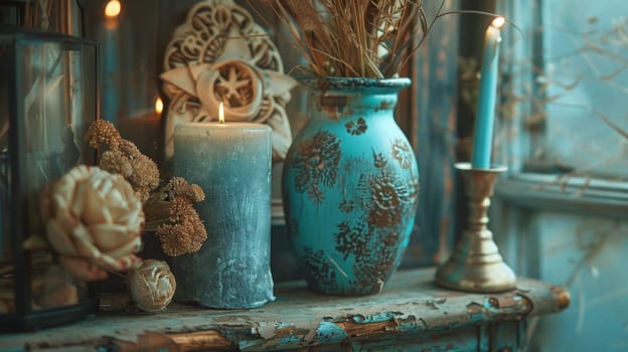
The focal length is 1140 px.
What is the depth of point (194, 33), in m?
1.017
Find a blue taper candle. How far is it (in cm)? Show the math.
Location: (487, 98)
Edges: (479, 168), (497, 17)
Size in pixels = √((497 - 479)² + (168 - 17)²) = 152 px
True size ≈ 13.7 cm
Distance = focal length · true size / size in pixels = 1140 · 13.7 / 152 = 102.8 cm
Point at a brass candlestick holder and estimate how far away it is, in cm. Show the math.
Location: (477, 241)
Edges: (475, 291), (479, 169)
Size in pixels = √((479 - 475)² + (291 - 169)²) = 122 px
True size ≈ 11.1 cm
Distance = focal length · true size / size in pixels = 1140 · 11.1 / 122 = 103.7 cm
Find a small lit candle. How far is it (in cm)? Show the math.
Location: (226, 213)
Edges: (220, 105), (230, 308)
Size in pixels = √((230 - 220)² + (308 - 105)²) = 203 px
True size ≈ 16.8 cm
Distance = focal length · true size / size in pixels = 1140 · 16.8 / 203 = 94.3 cm
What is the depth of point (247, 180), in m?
0.943
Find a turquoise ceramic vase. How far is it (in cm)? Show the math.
Location: (350, 186)
Edges: (346, 293), (354, 79)
Size in pixels = √((354 - 346)² + (293 - 79)²) = 214 px
True size ≈ 18.3 cm
Distance = focal length · true size / size in pixels = 1140 · 18.3 / 214 = 97.5 cm
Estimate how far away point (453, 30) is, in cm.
118.0
